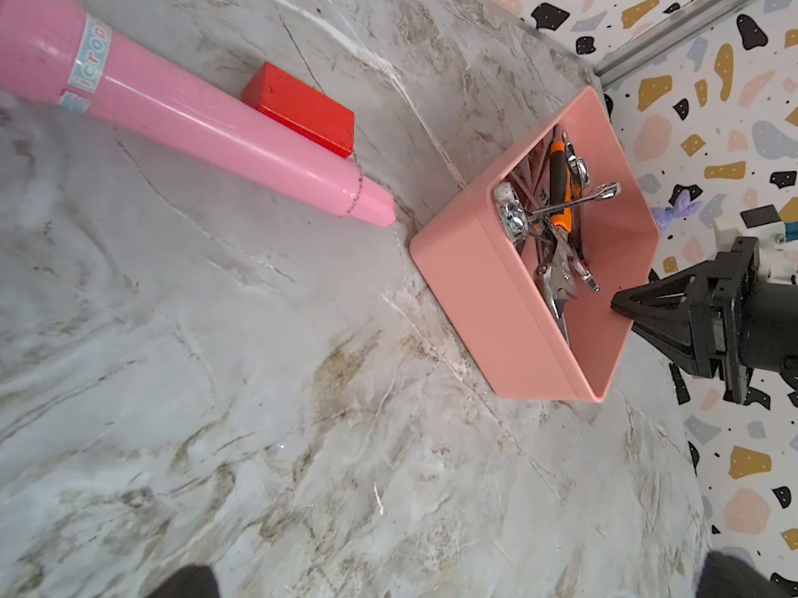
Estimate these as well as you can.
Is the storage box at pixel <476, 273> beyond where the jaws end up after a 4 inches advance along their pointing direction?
yes
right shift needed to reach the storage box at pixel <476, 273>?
yes
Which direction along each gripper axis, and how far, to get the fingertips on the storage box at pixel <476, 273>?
right by 0.4 inches / down by 1.7 inches / forward by 9.3 inches
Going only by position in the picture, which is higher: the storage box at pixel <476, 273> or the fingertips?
the storage box at pixel <476, 273>
